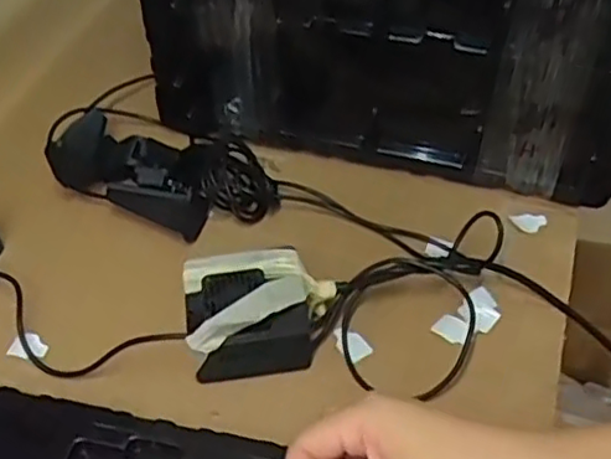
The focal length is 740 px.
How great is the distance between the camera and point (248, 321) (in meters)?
0.45

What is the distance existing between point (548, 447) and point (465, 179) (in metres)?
0.28

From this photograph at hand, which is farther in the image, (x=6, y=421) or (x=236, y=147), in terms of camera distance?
(x=236, y=147)

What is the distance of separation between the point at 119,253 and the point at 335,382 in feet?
0.62

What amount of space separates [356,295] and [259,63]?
0.20m

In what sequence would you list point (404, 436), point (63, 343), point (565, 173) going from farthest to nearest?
point (565, 173)
point (63, 343)
point (404, 436)

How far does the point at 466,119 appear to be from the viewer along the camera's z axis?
0.65m

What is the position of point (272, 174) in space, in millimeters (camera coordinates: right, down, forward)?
(-28, -46, 621)

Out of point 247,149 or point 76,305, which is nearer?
point 76,305

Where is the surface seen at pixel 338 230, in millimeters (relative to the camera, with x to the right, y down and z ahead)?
(26, 0, 573)

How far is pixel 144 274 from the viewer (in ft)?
1.74

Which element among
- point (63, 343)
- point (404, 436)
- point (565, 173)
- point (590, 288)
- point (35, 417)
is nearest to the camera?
point (404, 436)

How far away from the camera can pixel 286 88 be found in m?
0.59

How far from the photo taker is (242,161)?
588mm

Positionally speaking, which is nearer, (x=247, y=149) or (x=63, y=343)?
(x=63, y=343)

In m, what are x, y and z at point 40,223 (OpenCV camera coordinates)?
(-0.205, -0.004, 0.566)

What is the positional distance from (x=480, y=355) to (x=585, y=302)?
53.3cm

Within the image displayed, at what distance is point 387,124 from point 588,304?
19.67 inches

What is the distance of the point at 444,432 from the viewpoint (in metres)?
0.34

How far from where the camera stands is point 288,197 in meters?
0.58

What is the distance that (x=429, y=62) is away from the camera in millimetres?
615

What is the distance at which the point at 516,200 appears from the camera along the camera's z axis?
0.58 metres

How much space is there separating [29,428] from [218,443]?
11.5cm
